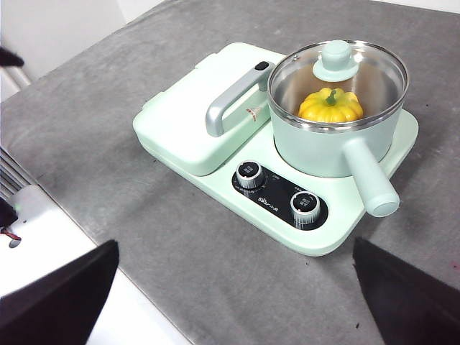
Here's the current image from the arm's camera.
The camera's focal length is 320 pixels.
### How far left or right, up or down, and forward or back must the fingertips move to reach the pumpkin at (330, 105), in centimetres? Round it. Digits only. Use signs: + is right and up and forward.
+12, +0, +31

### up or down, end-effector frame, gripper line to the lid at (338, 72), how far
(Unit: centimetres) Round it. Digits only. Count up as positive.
+4

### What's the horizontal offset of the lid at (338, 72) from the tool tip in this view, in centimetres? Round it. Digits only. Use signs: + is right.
+11

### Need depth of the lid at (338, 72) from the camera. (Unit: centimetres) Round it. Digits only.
35

